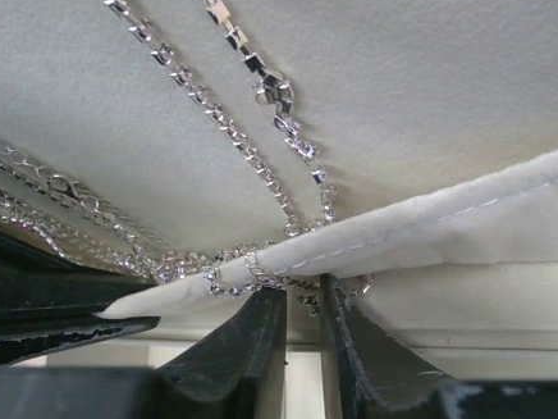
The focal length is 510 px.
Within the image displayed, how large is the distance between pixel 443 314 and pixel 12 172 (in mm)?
119

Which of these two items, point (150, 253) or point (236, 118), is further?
point (150, 253)

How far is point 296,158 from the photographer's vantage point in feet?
0.348

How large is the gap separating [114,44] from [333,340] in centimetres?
6.5

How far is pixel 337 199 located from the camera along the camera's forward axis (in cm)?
11.7

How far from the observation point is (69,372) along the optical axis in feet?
0.113

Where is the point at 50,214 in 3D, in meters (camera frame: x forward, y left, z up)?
(0.151, 0.067, -0.002)

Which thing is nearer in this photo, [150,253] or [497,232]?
[497,232]

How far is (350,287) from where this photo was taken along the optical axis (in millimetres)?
140

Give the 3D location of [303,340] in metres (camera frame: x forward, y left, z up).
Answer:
(0.155, -0.008, -0.040)

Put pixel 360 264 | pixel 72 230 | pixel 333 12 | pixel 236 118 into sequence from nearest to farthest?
1. pixel 333 12
2. pixel 236 118
3. pixel 360 264
4. pixel 72 230

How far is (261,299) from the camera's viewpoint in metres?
0.118

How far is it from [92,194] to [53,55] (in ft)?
0.174

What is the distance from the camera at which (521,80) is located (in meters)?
0.076

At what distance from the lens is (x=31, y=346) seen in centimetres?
12.7

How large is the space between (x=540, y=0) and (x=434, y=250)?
6.9 centimetres

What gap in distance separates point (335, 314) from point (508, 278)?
0.052m

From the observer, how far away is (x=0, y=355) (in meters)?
0.122

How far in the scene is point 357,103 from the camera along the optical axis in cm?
8.8

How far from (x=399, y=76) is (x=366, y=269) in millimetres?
65

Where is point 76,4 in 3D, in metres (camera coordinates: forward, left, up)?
(0.079, 0.031, 0.031)

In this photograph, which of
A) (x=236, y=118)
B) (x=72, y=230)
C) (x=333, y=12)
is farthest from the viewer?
(x=72, y=230)

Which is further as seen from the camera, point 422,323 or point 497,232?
point 422,323
